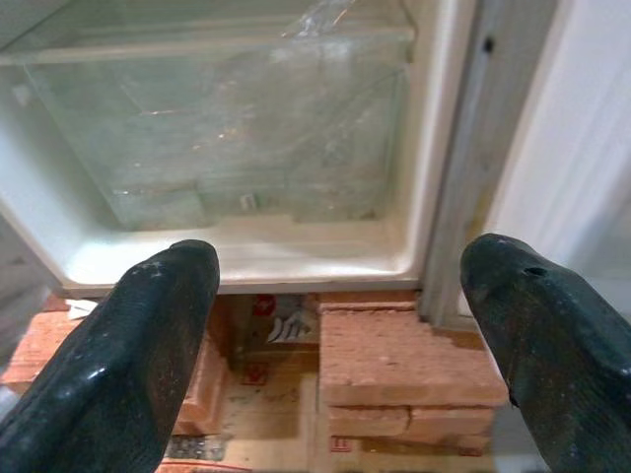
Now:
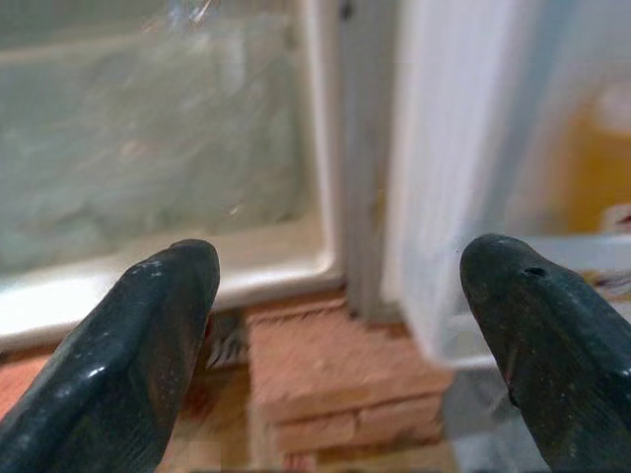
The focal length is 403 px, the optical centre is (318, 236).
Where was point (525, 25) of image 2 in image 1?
out of view
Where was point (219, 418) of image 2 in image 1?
[273, 391]
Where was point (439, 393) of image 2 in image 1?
[492, 408]
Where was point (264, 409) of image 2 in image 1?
[327, 391]
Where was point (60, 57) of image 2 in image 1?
[200, 51]
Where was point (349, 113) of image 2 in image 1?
[466, 136]
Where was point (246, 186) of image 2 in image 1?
[337, 182]
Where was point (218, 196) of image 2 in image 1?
[309, 188]
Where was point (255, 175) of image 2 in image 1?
[347, 174]
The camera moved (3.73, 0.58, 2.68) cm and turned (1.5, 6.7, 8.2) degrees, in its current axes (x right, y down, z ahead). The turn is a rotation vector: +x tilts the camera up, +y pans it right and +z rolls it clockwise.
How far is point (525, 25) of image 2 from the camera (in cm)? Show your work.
In image 1: out of view, so can't triangulate
Depth by eye ≈ 13.3 cm
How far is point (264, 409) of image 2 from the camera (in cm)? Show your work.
In image 1: (327, 391)
Lens distortion: small
Without the rotation = (327, 391) rotated by (-1.5, -6.7, -8.2) degrees = (303, 404)
Parallax in x = 303 - 264 = 39 px
Pixels from centre = 303 - 318 = -15 px
Depth = (focal length · move right - pixels from centre · move ahead) / parallax = (403 · 3.73 - (-15) · 2.68) / 39 = (1503.19 - (-40.2)) / 39 = 1543.39 / 39 = 39.6 cm
